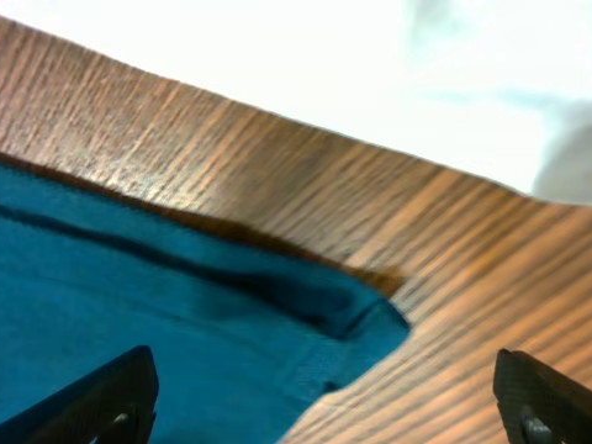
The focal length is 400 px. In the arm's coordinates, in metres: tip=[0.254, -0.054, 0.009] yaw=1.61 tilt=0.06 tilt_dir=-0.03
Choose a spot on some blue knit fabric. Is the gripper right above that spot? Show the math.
Blue knit fabric: at (82, 279)
Spot straight below the gripper: (334, 307)
Gap right in the image ≈ -0.072 m
Gap up in the image ≈ 0.008 m
Image right, in the arm's axes = (cos(yaw), sin(yaw)) = (cos(1.61), sin(1.61)) = (-0.039, 0.999)
Image up, in the arm's axes = (-sin(yaw), cos(yaw)) = (-0.999, -0.039)
Move = gap right × image right + gap up × image up = -0.072 × (-0.039, 0.999) + 0.008 × (-0.999, -0.039) = (-0.005, -0.072) m
Goal = tip + move = (0.254, -0.054) + (-0.005, -0.072) = (0.249, -0.126) m
Distance to move = √((-0.005)² + (-0.072)²) = 0.072 m
Lined up (within 0.02 m)? 0.072 ≥ 0.02, so no
